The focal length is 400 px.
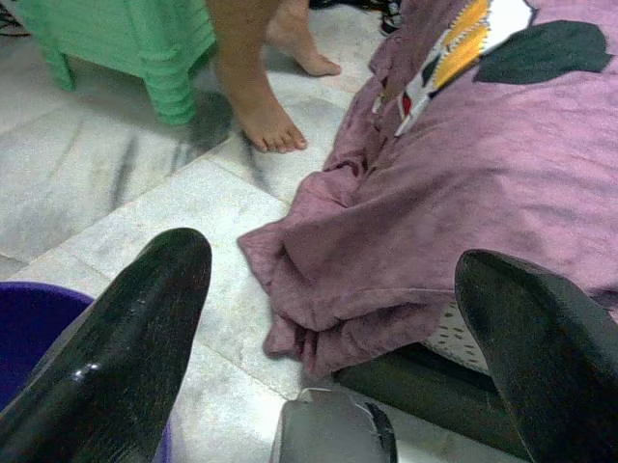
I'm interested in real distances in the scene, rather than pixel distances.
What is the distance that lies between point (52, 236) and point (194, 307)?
0.696 m

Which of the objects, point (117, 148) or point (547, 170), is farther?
point (117, 148)

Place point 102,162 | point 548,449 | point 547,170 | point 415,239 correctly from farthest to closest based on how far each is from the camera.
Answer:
1. point 102,162
2. point 415,239
3. point 547,170
4. point 548,449

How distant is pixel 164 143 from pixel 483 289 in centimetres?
79.9

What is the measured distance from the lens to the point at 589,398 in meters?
0.057

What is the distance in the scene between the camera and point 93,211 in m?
0.691

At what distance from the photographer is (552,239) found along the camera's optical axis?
213 millimetres

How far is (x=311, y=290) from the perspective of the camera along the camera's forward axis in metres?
0.510

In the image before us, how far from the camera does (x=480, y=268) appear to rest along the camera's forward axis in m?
0.091

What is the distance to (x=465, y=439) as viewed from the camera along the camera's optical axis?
53.5cm

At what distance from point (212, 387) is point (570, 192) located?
19.62 inches

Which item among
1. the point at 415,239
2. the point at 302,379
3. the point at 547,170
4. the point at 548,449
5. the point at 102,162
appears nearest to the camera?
the point at 548,449

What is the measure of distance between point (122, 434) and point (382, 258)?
0.869 feet

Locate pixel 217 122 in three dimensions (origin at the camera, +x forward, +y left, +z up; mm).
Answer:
(835, 199, 229)

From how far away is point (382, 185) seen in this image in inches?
13.24

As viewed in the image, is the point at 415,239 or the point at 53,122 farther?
the point at 53,122

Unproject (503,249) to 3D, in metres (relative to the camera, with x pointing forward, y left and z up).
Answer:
(0.222, -0.109, -0.011)

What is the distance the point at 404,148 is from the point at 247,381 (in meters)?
0.397

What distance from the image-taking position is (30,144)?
2.504 feet

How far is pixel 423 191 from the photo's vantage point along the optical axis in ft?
0.921

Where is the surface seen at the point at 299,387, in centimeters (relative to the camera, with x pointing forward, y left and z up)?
(55.5, 1.6, -22.4)

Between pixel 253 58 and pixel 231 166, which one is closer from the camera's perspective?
pixel 253 58

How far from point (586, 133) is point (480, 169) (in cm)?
6.7
